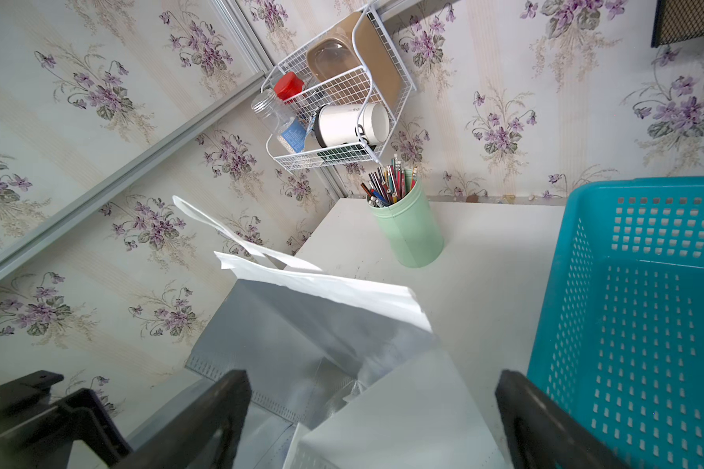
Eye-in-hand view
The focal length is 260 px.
[request] Suppose a robot drags the turquoise basket at 637,362 a little to the left. Relative to the image, is that toward the centre or away from the centre?
[reply] toward the centre
[request] Which side of the pale green cup is its far side from the gripper, left or right, as the camera sees it?
[reply] right
